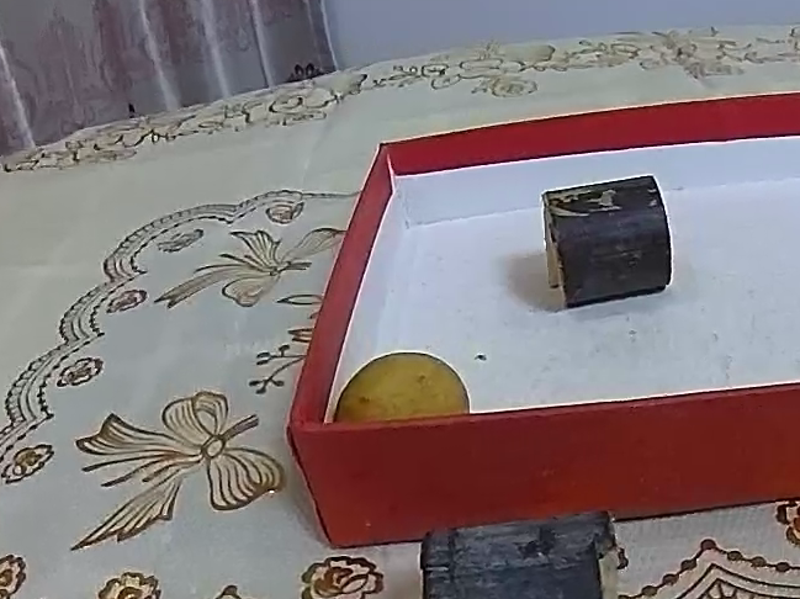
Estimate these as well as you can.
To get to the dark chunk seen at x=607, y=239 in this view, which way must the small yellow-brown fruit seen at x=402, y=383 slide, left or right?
right
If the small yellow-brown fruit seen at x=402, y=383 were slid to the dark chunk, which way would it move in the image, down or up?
up
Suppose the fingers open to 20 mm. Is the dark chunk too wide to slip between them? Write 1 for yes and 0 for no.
1
